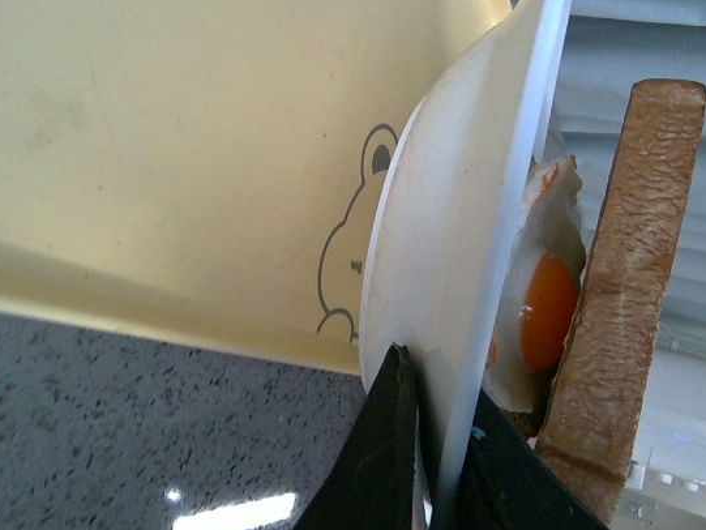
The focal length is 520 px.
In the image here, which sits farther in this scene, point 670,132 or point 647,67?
point 647,67

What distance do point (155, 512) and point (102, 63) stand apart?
116 millimetres

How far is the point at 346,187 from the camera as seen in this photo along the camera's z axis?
7.63 inches

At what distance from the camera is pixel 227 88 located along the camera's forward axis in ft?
0.46

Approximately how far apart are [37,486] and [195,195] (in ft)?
0.25

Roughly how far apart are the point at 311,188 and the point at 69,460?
4.04 inches

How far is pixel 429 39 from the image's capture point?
23.8 cm

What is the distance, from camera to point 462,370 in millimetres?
70

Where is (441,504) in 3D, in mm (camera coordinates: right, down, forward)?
(13, 34, 74)

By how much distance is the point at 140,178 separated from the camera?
0.400 ft

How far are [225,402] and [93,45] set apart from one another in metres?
0.10

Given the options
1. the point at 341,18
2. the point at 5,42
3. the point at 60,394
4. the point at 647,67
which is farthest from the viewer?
the point at 647,67

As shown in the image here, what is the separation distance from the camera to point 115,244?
118 mm

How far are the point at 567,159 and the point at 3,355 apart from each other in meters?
0.14

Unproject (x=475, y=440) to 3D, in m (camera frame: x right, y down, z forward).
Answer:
(0.017, 0.025, 0.074)

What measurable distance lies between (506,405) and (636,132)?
0.07 meters

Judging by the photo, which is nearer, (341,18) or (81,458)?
(81,458)

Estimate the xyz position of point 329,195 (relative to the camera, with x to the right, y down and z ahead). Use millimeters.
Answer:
(-8, -25, 185)

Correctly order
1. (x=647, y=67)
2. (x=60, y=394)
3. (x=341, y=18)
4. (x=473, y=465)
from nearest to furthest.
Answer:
(x=473, y=465), (x=60, y=394), (x=341, y=18), (x=647, y=67)

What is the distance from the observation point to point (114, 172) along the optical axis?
116 mm

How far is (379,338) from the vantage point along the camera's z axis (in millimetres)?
110

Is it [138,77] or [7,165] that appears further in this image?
[138,77]

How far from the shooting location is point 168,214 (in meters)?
0.13
